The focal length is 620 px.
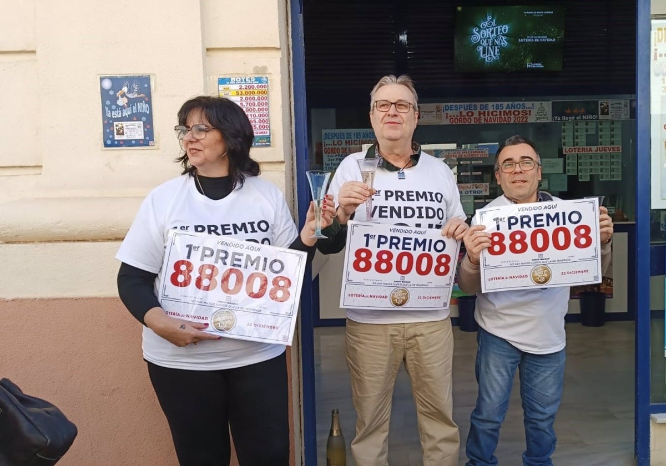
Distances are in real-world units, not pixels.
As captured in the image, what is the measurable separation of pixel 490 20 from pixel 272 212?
505 centimetres

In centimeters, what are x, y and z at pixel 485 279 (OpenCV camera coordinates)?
(68, 21, 275)

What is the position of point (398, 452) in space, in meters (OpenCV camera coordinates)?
(0.40, 1.36, 3.84)

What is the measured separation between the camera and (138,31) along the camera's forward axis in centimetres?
304

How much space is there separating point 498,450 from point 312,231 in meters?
2.19

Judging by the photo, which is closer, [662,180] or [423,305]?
[423,305]

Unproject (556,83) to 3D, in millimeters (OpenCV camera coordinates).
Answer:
(2541, -1697, 7027)

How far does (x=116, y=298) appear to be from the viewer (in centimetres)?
305

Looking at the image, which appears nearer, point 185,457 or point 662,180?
point 185,457

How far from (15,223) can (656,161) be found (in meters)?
3.31

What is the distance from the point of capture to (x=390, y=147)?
111 inches

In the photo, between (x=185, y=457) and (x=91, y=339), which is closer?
(x=185, y=457)

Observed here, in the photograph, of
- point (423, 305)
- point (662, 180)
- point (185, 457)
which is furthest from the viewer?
point (662, 180)

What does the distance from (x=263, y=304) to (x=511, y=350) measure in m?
1.24

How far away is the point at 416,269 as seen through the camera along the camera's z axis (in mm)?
2807

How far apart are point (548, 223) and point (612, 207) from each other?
200 inches

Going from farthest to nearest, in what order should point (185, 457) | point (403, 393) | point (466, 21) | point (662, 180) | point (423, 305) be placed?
point (466, 21) → point (403, 393) → point (662, 180) → point (423, 305) → point (185, 457)

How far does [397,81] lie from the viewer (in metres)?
2.84

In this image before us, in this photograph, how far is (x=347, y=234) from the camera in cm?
271

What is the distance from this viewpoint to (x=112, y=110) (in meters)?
3.07

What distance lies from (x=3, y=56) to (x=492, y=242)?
2551 millimetres

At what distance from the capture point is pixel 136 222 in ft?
7.74

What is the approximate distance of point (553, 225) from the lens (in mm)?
2750
